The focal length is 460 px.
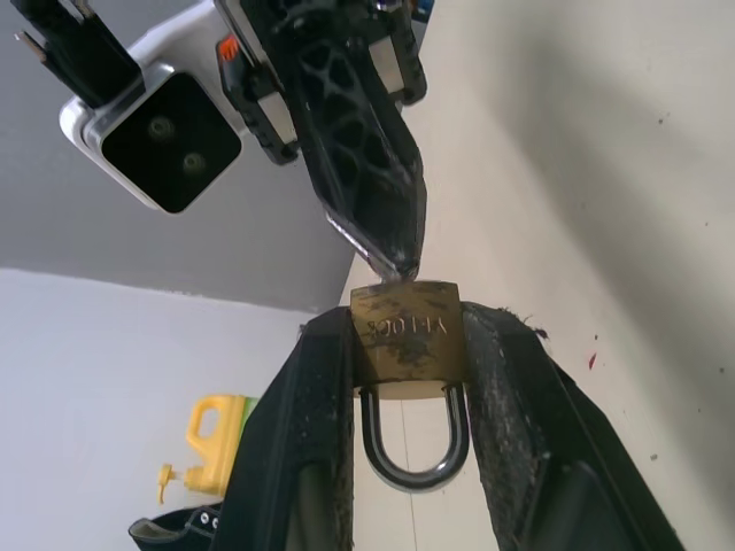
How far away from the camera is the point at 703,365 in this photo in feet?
0.441

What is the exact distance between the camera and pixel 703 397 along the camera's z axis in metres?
0.133

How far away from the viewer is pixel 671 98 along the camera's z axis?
0.526 feet

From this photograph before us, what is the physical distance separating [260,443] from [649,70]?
0.195m

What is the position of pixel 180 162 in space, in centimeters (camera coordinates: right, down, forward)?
(-6.7, -4.2, 16.2)

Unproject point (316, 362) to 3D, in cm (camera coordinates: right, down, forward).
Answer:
(-0.9, 1.4, 7.7)

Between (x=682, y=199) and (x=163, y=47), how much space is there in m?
0.181

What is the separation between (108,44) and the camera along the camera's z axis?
0.474ft

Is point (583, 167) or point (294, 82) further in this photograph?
point (583, 167)

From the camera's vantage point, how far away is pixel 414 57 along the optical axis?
0.447ft

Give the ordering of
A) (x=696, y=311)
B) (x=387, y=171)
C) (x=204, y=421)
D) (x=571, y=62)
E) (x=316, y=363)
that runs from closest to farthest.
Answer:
(x=316, y=363)
(x=387, y=171)
(x=696, y=311)
(x=571, y=62)
(x=204, y=421)

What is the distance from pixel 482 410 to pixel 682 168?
5.00 inches

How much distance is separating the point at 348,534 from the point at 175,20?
0.543 feet

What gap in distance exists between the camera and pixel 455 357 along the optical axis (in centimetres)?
8.8

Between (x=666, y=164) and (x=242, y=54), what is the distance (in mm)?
146

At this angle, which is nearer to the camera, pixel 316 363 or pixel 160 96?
pixel 316 363

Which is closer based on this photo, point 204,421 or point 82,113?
point 82,113

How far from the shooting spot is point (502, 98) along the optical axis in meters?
0.298

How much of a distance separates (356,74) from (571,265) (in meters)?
0.137

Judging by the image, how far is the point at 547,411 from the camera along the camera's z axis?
6.5cm

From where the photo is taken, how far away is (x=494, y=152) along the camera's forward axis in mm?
297

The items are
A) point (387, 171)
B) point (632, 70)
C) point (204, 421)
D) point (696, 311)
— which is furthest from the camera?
point (204, 421)

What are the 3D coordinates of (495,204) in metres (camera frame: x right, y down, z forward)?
(0.080, -0.046, 0.284)
